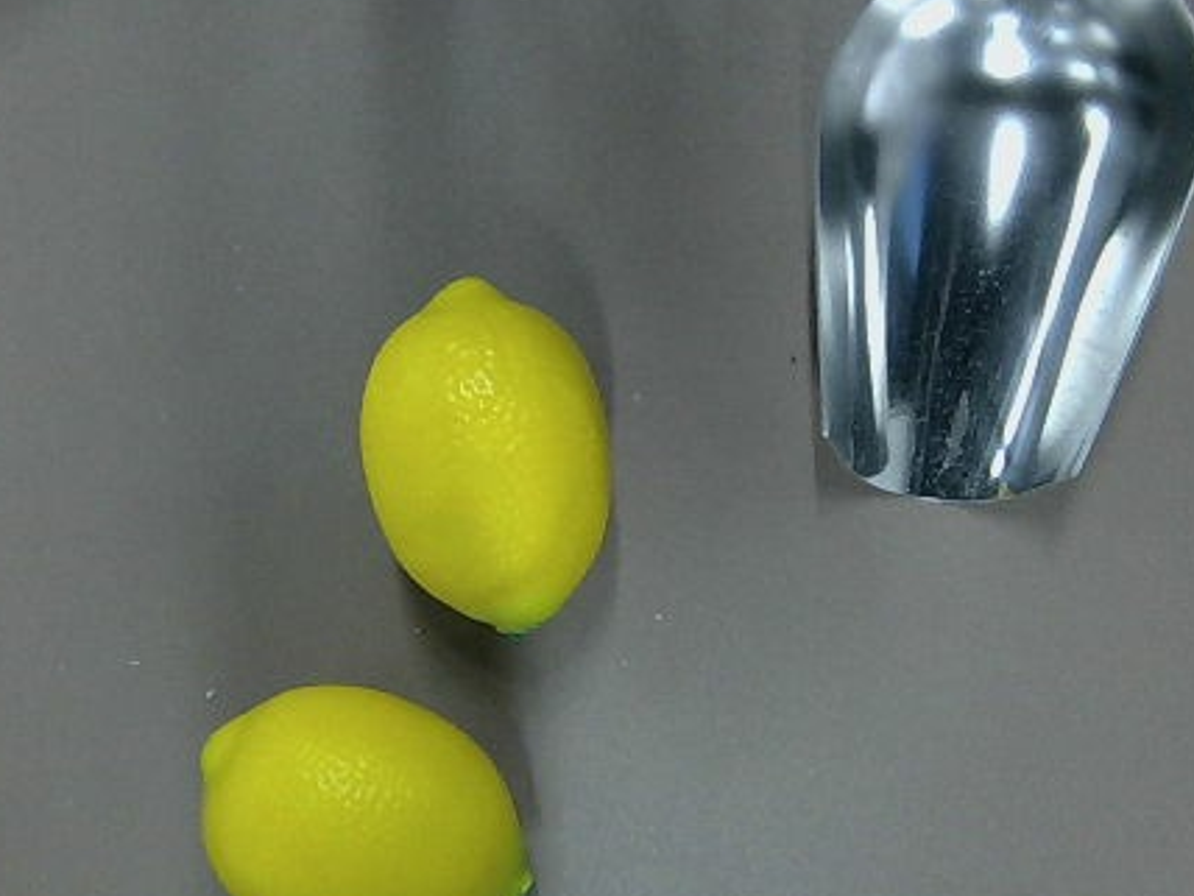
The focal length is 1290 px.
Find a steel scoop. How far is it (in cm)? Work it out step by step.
Position in the image: (1016, 101)
Endpoints: (824, 96), (1177, 226)
Size in pixels = √((1177 - 824)² + (226 - 96)²) = 376 px
True size ≈ 9.6 cm
Depth = focal length × true size / size in pixels = 1290 × 9.6 / 376 = 32.9 cm
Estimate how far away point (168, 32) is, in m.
0.38
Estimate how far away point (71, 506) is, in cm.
38.5
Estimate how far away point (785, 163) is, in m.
0.37
